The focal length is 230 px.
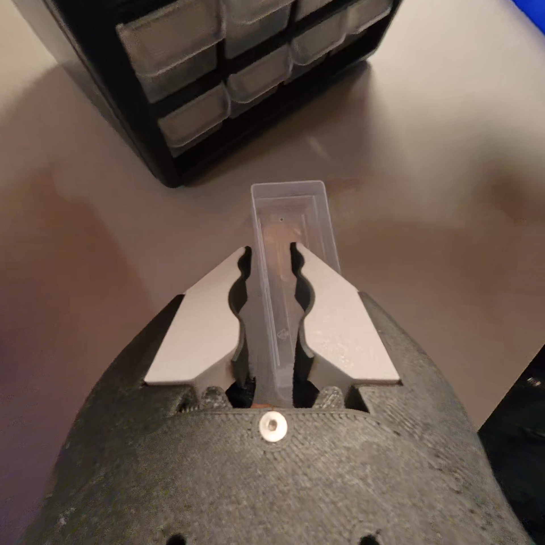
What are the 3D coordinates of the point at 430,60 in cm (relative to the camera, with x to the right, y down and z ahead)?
(18.1, -24.4, 26.3)

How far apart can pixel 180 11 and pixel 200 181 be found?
10.8cm

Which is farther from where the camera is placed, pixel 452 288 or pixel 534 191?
pixel 534 191

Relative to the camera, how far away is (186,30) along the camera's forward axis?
0.358ft

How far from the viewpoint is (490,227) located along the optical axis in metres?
0.23

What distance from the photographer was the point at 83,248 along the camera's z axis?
180mm

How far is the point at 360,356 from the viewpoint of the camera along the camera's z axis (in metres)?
0.07

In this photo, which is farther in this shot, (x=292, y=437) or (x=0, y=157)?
(x=0, y=157)

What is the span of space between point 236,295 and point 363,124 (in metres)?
0.24

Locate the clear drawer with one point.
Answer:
(290,224)

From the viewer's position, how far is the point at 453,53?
269 millimetres

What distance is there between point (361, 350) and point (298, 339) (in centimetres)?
2.0

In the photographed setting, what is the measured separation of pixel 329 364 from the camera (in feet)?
0.22

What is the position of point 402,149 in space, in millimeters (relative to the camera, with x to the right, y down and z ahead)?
(135, -127, 237)

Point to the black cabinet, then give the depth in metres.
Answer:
(165, 153), 0.151 metres

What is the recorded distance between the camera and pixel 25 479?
0.15m

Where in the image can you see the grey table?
(88, 236)

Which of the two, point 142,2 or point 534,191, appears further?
point 534,191

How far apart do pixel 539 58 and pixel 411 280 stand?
0.35 metres

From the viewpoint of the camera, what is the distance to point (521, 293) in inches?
8.90
